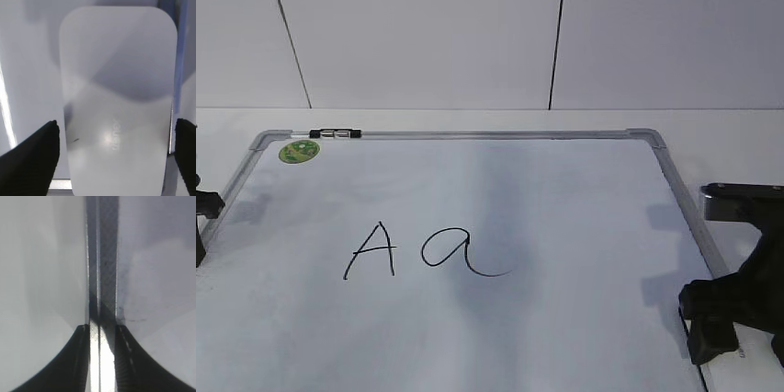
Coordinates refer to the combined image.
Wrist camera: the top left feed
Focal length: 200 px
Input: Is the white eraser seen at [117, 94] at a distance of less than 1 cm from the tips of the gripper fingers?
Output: No.
